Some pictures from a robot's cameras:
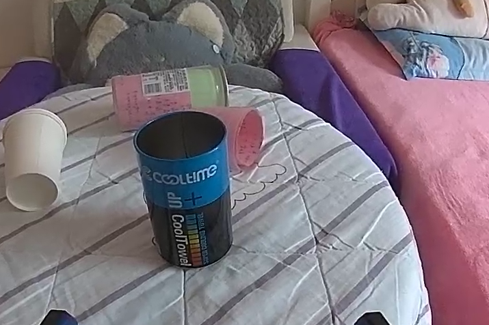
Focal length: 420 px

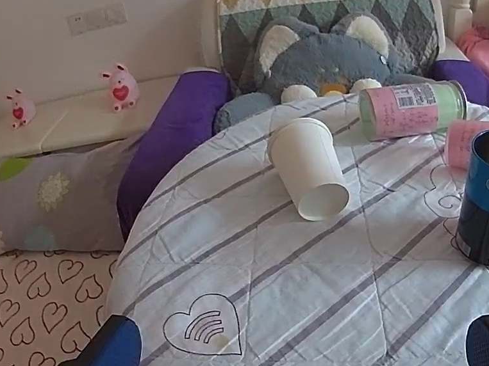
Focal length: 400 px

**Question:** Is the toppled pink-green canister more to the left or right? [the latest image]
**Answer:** right

